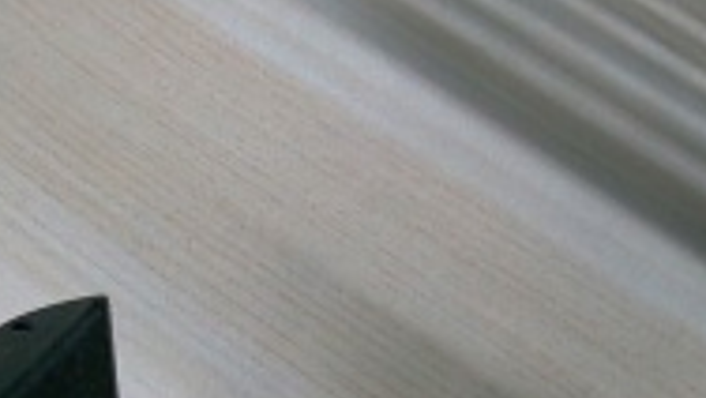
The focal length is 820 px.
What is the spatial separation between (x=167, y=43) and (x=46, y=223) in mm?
42

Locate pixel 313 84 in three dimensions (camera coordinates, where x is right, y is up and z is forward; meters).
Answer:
(-0.007, 0.021, 0.158)

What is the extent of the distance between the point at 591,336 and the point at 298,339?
0.052 m

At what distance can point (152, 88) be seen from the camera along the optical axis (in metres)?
0.163

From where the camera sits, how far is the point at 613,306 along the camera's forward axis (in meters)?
0.139

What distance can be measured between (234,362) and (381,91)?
0.057m

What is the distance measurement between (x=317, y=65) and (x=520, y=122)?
4.0cm

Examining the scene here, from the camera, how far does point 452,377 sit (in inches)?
5.51

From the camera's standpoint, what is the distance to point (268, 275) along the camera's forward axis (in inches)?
5.89

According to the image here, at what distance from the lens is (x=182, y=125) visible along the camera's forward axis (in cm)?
16.0

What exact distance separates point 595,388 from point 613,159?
4.1cm

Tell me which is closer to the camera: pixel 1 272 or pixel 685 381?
pixel 685 381

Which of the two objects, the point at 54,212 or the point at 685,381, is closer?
the point at 685,381

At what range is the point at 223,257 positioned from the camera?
0.152 m

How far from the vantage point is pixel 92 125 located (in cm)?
16.3

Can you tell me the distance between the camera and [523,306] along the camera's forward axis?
0.463ft

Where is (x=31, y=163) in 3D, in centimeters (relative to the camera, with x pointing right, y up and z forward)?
(-6.3, 0.7, 16.3)

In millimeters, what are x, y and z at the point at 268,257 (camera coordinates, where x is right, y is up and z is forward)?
(-15, -11, 151)

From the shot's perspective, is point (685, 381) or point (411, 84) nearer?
point (685, 381)

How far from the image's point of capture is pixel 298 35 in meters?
0.160

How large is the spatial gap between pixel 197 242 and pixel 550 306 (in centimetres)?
6.6
